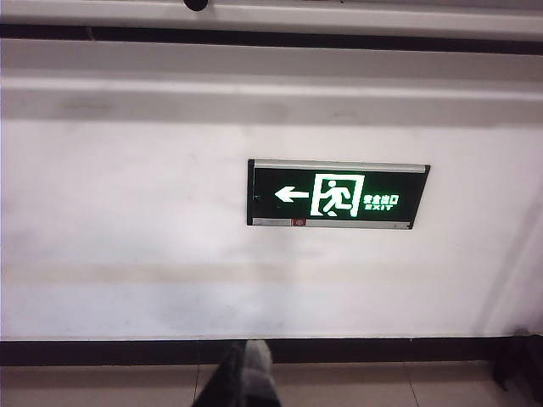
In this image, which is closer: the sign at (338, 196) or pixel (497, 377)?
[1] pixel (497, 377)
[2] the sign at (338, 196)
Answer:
[2]
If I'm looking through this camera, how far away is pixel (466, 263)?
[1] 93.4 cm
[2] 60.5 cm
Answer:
[1]
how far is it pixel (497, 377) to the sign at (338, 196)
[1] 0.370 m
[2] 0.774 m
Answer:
[2]
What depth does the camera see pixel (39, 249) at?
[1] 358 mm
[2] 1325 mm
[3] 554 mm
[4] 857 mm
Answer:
[4]
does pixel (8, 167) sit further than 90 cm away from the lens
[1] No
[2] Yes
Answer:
[1]
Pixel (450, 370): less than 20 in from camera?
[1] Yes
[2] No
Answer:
[2]
